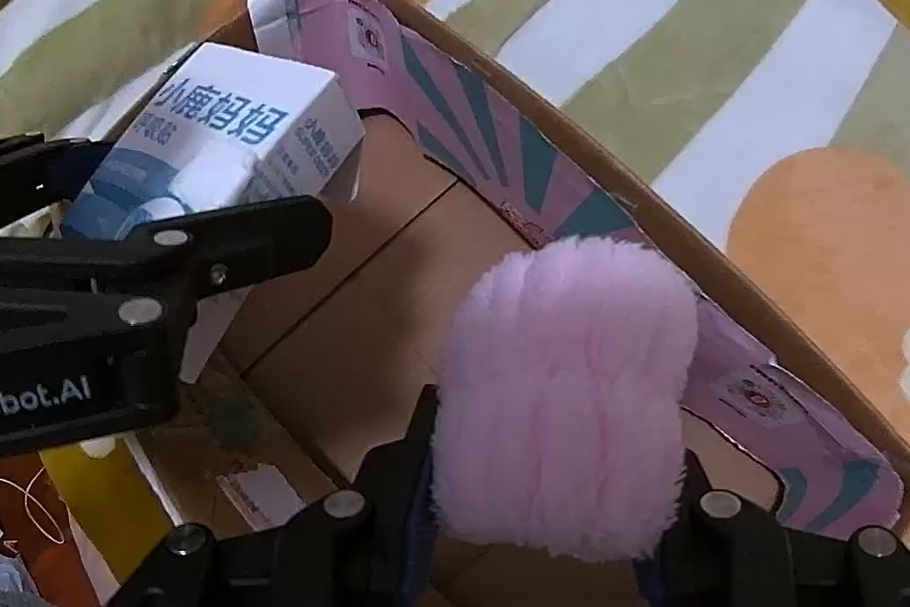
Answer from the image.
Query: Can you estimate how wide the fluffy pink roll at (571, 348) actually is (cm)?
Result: About 3.8 cm.
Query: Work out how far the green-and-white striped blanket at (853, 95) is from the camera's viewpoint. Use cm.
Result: About 29.3 cm.
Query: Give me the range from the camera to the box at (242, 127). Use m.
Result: About 0.118 m.
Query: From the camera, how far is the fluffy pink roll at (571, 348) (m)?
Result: About 0.080 m.
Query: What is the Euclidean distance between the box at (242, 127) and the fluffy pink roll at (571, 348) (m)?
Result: About 0.099 m.
